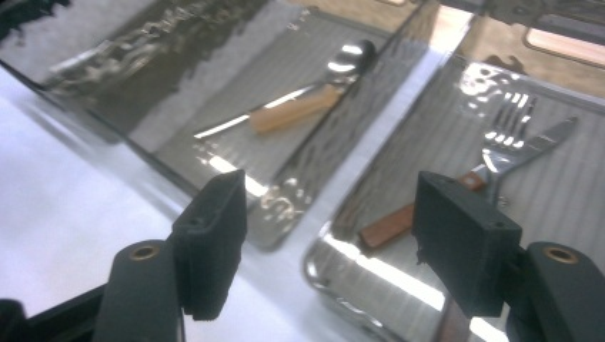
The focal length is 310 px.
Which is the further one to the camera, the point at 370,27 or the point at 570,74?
the point at 370,27

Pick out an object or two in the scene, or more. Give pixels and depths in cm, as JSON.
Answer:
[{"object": "metal fork", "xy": [507, 136], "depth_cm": 24.8}, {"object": "knife", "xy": [551, 136], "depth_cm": 24.4}]

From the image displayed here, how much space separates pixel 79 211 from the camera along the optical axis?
0.857 ft

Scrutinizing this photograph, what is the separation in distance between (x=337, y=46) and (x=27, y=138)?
12.93 inches

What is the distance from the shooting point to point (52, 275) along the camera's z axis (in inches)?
9.25

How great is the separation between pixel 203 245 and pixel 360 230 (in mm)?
170

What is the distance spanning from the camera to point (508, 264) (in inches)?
2.68

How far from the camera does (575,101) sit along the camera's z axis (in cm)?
25.6

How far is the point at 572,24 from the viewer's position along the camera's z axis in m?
0.227

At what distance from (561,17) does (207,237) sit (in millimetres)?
294

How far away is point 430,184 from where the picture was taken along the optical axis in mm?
89

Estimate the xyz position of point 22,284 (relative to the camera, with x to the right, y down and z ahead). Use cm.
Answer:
(-21.3, 8.6, 23.5)

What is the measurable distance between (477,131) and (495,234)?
0.218 meters

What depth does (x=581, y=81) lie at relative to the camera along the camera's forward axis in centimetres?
25.2

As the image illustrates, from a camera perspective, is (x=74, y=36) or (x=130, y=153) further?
(x=74, y=36)

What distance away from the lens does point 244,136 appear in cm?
27.9

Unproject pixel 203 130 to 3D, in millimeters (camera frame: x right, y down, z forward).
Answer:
(-92, -38, 288)

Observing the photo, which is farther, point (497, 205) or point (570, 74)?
point (570, 74)
